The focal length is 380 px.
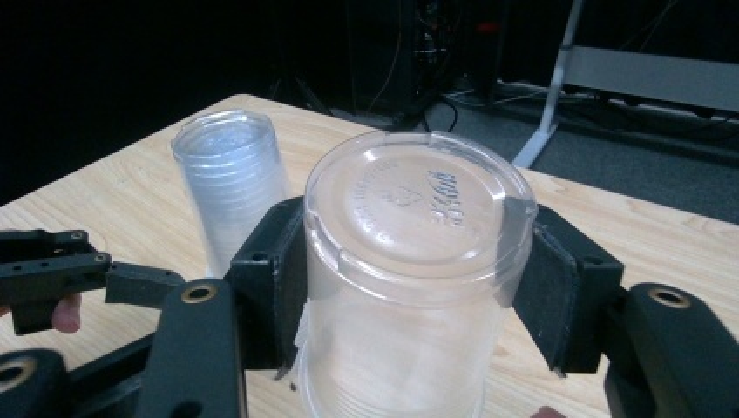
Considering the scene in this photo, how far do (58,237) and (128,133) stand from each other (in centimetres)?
106.4

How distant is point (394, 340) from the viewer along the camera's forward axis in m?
0.079

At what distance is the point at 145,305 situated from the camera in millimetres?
217

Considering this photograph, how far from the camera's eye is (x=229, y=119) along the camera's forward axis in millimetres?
195

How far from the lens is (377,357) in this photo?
0.270 feet

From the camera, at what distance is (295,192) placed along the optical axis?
0.452 meters

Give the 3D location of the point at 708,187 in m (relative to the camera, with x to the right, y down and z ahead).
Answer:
(1.214, -0.076, 1.345)

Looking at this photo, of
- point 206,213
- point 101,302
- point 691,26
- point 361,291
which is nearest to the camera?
point 361,291

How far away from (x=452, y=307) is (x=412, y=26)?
61.00 inches

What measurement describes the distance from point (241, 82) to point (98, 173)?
1.022 metres

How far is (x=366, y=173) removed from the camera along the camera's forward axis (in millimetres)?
90

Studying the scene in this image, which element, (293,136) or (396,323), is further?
(293,136)

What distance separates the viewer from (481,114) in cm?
187.0

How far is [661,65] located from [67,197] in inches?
66.32

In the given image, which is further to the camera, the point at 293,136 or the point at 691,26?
the point at 691,26

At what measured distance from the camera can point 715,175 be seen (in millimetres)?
1397

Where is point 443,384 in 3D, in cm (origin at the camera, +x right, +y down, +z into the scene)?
(1.7, 4.0, 8.7)

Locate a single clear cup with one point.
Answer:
[419, 262]
